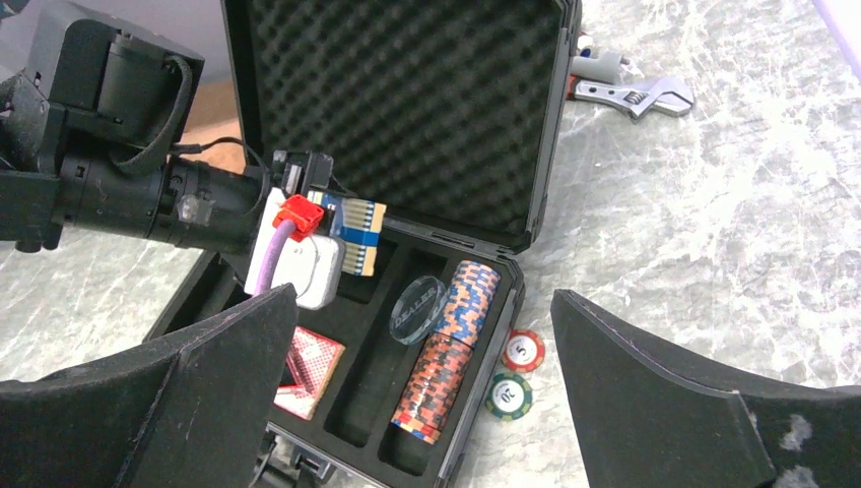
Q: Do you need to move left to be aligned with the chip at column 510, row 395?
A: no
Q: what's the side-to-side gap from the fingers to the case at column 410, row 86
Tell me briefly.
A: 0.020 m to the left or so.
Q: After going 0.03 m forward, am I still short of the chip at column 510, row 395?
A: yes
Q: Would the case remain out ahead of the end effector after it moves 0.61 m forward?
A: no
